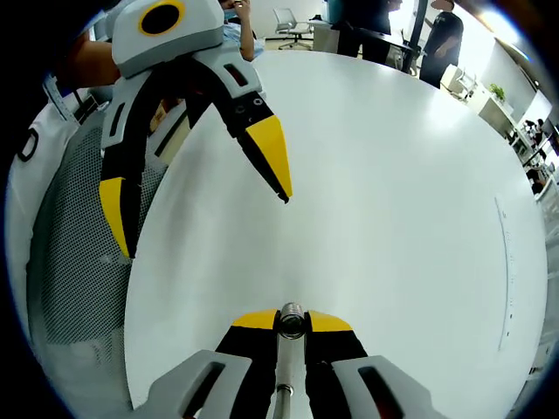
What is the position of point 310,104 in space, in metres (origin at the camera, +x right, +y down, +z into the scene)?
(0.036, -0.186, 0.246)

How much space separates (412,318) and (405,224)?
0.100 m

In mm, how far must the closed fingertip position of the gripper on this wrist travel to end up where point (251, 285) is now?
46

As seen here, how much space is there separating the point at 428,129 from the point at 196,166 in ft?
1.272

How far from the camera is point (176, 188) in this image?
19.5 centimetres

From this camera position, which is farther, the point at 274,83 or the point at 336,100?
the point at 274,83

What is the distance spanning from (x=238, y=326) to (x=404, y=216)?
189 mm

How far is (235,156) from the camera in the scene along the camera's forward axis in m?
0.208

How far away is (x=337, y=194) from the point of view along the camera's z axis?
7.29 inches

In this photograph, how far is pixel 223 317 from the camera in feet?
0.473

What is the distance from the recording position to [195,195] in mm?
190

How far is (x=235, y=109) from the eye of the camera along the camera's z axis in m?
0.094

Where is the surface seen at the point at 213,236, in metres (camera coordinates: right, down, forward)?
(-0.073, 0.013, 0.172)

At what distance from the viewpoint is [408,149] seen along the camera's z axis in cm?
21.1

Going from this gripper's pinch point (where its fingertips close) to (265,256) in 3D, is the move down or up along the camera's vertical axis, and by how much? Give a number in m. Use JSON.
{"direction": "up", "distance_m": 0.032}

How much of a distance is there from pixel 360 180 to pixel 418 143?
149mm

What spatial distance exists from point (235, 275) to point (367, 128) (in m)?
0.253

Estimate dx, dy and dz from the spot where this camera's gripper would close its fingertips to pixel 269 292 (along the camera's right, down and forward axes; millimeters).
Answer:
(-20, -1, 27)

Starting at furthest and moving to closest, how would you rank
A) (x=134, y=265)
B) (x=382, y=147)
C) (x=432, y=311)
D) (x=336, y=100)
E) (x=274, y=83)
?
(x=274, y=83) → (x=336, y=100) → (x=382, y=147) → (x=134, y=265) → (x=432, y=311)

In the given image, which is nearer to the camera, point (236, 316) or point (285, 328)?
point (285, 328)

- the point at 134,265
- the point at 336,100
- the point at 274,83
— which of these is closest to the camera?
the point at 134,265

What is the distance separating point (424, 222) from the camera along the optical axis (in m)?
0.171

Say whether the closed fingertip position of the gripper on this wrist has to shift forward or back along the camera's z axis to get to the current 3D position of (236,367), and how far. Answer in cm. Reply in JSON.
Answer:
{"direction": "back", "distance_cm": 7.9}

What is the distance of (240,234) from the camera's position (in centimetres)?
17.2

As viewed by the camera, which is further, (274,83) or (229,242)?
(274,83)

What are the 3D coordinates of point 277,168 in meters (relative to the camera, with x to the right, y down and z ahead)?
(-0.006, -0.033, 0.109)

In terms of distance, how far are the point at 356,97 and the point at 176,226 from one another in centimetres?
34.4
